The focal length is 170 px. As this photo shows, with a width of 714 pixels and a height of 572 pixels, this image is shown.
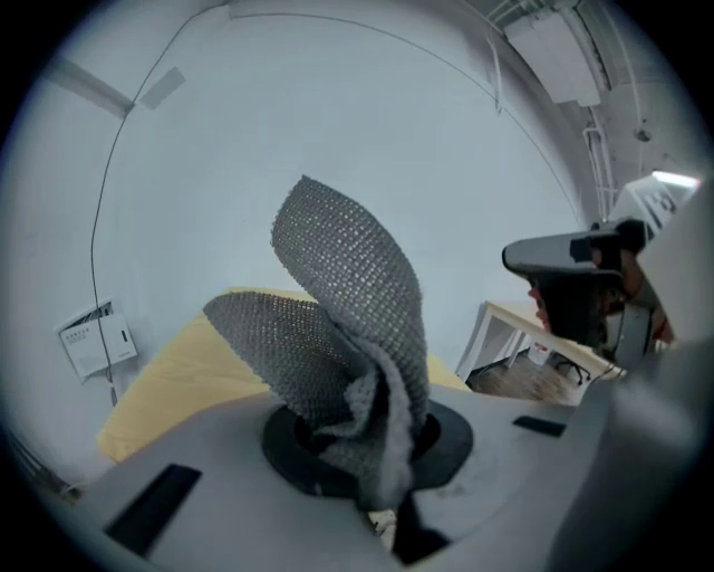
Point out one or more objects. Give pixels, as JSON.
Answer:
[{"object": "grey cloth", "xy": [346, 325]}]

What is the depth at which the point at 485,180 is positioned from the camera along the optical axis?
0.703 m

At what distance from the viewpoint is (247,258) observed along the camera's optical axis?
54.4 cm

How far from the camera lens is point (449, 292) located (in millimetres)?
839

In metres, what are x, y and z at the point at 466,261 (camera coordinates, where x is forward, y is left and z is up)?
(0.816, -0.581, 0.125)

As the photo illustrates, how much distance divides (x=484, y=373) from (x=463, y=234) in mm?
1385

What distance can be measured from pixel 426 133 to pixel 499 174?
0.558m

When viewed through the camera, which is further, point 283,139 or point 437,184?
point 437,184

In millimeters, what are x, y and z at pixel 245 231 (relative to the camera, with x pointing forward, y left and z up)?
(516, 402, 189)

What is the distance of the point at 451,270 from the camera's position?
801 millimetres

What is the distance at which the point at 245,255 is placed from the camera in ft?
1.769

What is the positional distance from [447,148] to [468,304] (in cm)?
85.8

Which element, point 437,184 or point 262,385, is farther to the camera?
point 437,184

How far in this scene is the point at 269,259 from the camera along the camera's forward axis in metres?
0.569

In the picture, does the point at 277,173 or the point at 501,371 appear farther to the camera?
the point at 501,371

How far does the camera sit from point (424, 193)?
2.108 ft

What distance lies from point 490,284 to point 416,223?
70.9cm

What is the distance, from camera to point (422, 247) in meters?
0.716
